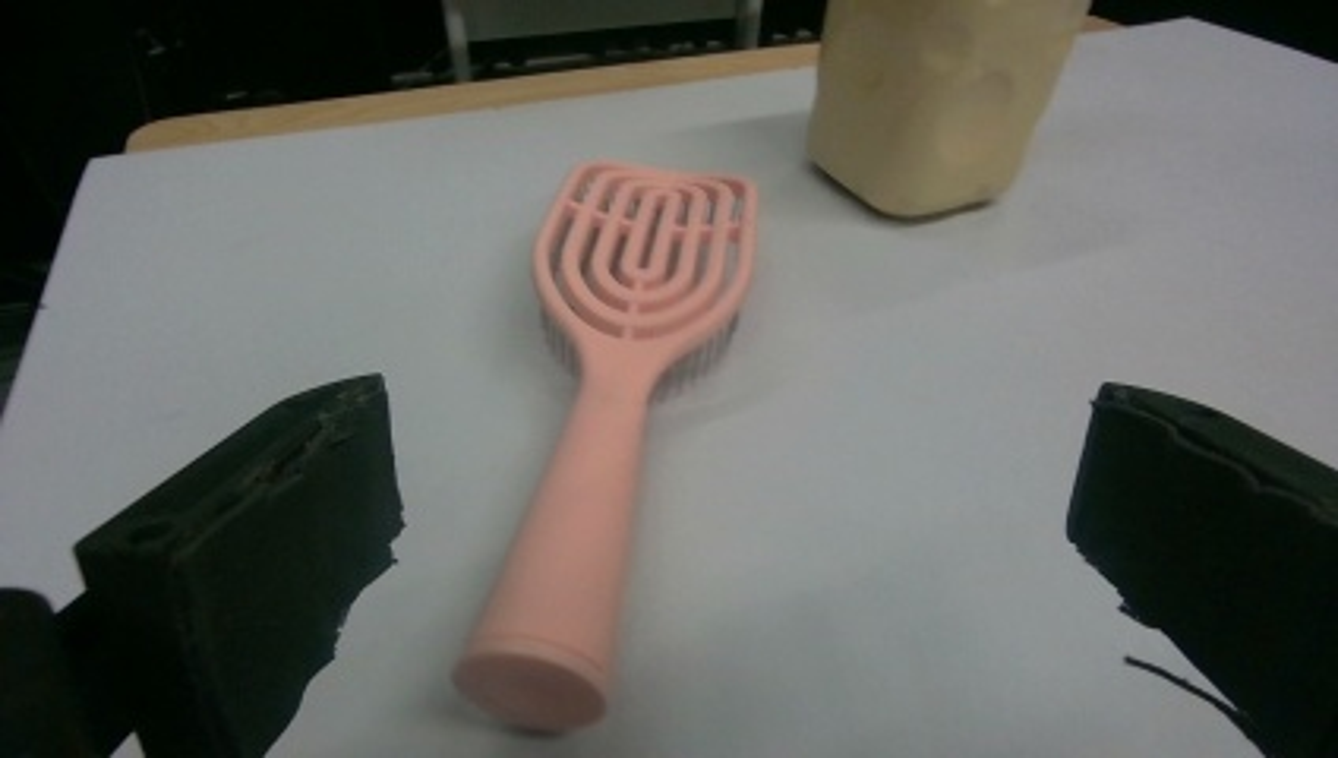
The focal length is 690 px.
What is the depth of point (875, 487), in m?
0.203
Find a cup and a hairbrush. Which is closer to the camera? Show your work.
Cup: pixel (929, 96), depth ≈ 26.9 cm
Hairbrush: pixel (620, 418), depth ≈ 18.6 cm
Comparison: 18.6 < 26.9
Answer: hairbrush
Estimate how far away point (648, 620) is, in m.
0.170
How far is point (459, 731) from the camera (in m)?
0.150
